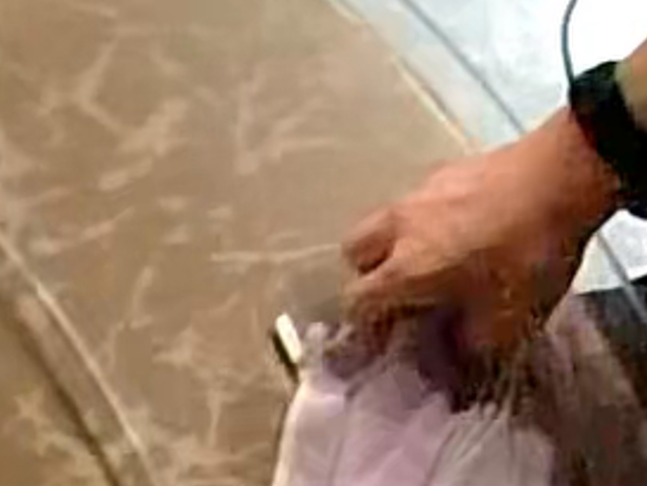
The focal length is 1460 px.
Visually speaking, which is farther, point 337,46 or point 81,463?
point 337,46

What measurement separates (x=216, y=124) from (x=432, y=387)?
193mm

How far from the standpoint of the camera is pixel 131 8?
2.626 feet

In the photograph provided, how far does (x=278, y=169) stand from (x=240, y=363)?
108mm

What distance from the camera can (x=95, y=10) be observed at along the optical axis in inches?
31.34

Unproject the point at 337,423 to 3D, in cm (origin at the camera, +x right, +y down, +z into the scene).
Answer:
(0.7, 8.4, 69.3)

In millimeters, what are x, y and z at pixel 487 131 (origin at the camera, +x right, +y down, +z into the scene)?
(85, -58, 759)

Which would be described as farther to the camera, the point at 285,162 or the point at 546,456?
the point at 285,162

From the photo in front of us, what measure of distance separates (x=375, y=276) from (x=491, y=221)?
6.1 cm

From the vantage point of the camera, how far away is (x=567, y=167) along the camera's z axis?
607 mm

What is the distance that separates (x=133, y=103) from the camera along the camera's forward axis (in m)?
0.776

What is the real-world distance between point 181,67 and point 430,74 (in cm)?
13.5

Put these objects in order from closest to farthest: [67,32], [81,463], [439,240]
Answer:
[439,240]
[81,463]
[67,32]

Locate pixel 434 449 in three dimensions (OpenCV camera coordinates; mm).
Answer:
(50, 92, 665)

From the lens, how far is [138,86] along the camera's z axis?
0.780m

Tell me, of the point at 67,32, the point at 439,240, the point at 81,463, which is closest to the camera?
the point at 439,240

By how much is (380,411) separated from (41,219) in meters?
0.204

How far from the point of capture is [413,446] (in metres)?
0.668

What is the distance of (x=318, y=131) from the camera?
772 millimetres

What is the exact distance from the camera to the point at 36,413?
2.354ft

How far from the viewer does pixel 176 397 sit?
28.14 inches

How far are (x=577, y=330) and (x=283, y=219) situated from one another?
15.8 centimetres

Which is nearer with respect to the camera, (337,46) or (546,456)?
(546,456)
